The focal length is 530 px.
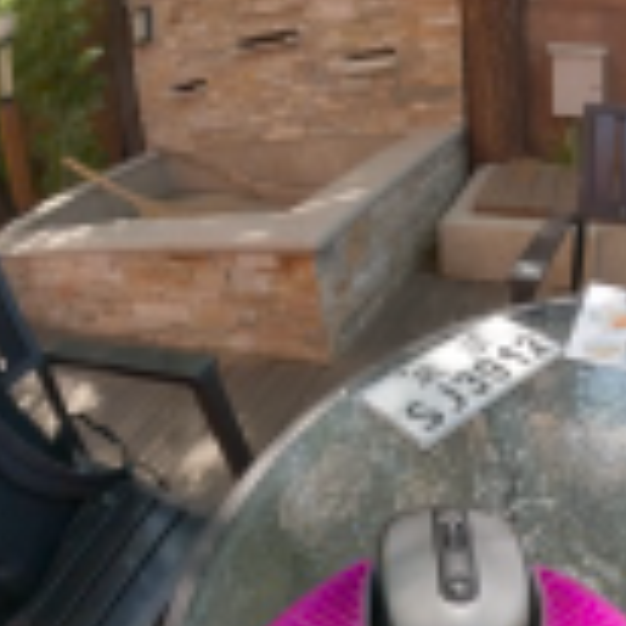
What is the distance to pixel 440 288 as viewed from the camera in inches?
86.13

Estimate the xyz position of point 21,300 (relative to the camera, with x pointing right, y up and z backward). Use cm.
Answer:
(-168.5, 12.0, -266.6)

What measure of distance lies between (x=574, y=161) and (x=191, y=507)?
2.98 meters

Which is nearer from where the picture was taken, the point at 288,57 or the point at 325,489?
the point at 325,489

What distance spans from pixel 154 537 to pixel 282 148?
3.22m

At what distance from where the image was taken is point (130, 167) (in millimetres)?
3762

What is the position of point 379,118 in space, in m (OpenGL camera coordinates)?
(0.363, 1.227, -3.182)

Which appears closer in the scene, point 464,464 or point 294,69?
point 464,464

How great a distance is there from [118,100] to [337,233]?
328.6 cm

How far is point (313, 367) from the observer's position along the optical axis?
1833 mm

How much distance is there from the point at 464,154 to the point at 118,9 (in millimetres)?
3214

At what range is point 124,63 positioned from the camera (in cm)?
386.4

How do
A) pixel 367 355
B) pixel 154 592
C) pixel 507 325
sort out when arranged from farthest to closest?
pixel 367 355
pixel 154 592
pixel 507 325

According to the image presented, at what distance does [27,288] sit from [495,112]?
2736 millimetres

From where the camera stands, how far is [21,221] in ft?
9.89

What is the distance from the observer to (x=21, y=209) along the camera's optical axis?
3.96 m

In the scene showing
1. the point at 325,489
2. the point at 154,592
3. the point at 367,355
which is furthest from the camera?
the point at 367,355

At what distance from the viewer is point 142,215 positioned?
12.186 feet

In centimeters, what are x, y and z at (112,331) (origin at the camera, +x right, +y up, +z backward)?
(-93.9, -5.8, -233.6)

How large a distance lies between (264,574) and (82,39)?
437.4cm

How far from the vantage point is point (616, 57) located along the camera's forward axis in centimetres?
253.2

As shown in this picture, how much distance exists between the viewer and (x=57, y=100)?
360.8cm

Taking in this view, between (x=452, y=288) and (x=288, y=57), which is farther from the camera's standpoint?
(x=288, y=57)
